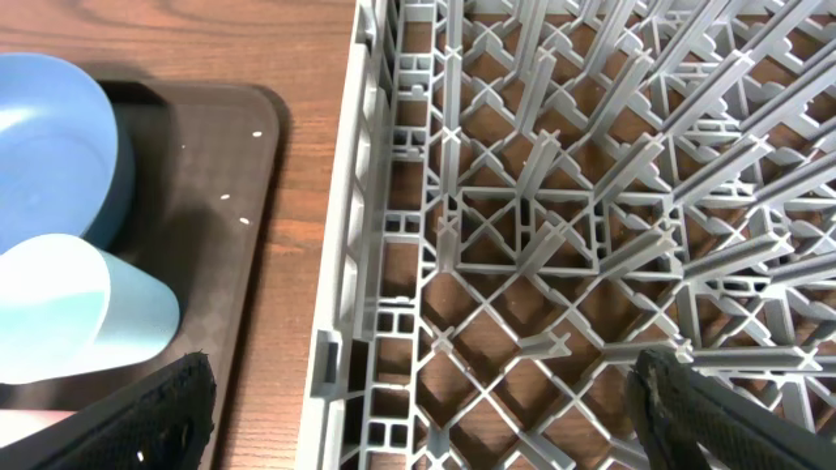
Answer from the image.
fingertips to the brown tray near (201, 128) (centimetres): 32.2
